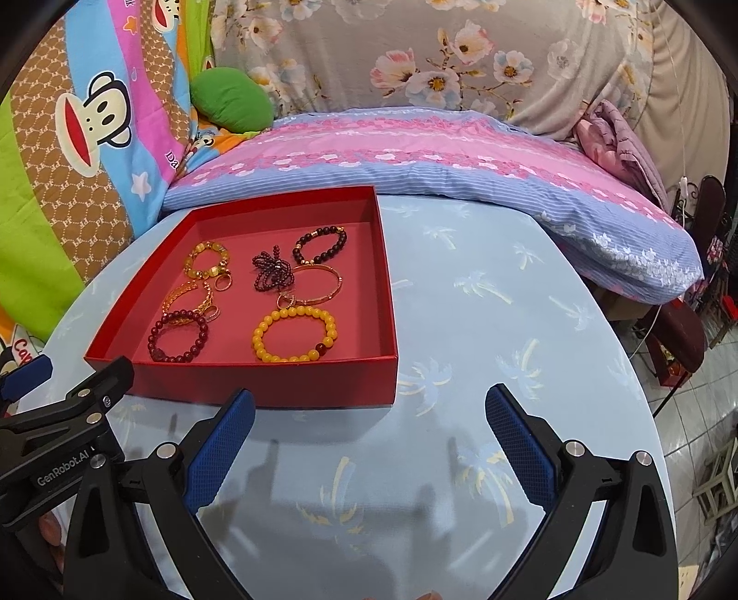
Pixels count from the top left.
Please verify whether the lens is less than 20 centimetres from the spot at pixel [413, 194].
no

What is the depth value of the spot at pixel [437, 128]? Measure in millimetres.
around 740 millimetres

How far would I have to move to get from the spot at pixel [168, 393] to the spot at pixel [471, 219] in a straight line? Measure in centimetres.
around 37.9 centimetres

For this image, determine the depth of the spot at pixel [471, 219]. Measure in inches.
around 13.6 inches

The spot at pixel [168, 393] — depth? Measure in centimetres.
around 16.2 centimetres

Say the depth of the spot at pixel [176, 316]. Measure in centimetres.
around 21.7 centimetres

